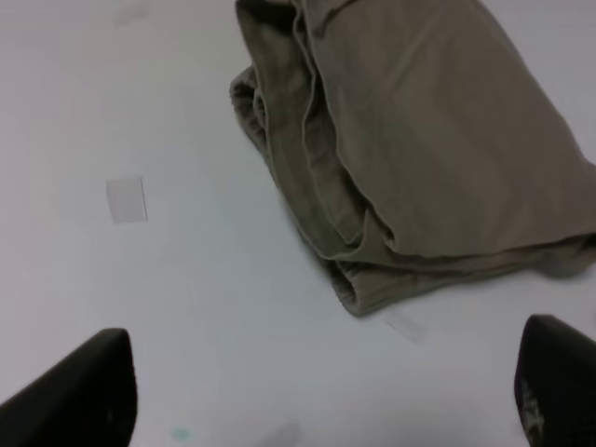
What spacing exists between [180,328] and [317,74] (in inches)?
6.61

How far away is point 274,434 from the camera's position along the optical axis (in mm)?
294

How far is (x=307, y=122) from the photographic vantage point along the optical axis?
33.6cm

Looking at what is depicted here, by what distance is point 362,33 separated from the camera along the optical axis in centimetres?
35.1

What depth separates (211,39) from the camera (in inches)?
15.33

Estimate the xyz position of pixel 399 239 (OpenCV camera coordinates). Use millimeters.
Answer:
(57, 10, 316)

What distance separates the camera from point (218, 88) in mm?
374

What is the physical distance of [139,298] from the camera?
299 millimetres

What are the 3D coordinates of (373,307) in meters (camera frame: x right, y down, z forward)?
(0.045, 0.050, 0.332)

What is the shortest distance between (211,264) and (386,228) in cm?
10.1

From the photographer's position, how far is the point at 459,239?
1.067 feet

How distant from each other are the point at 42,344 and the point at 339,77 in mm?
217

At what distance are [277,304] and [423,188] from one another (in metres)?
0.108

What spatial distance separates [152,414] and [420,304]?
0.568 ft

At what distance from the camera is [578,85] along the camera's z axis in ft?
1.623

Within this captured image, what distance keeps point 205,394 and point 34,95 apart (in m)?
0.195

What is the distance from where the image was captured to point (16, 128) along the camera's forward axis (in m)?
0.316

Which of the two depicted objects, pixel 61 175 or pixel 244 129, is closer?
pixel 61 175

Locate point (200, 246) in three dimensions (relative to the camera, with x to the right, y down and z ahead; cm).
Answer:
(-5.5, 1.4, 32.3)
